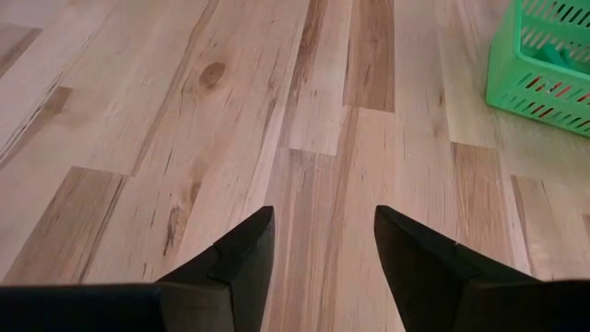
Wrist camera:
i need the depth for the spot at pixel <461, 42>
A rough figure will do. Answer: 11 inches.
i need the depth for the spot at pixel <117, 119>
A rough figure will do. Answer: 9 inches.
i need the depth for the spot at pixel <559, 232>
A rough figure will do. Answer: 8 inches.
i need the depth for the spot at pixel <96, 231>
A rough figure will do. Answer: 7 inches.
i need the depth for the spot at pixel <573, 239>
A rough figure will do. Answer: 8 inches.
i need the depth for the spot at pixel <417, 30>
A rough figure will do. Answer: 12 inches.
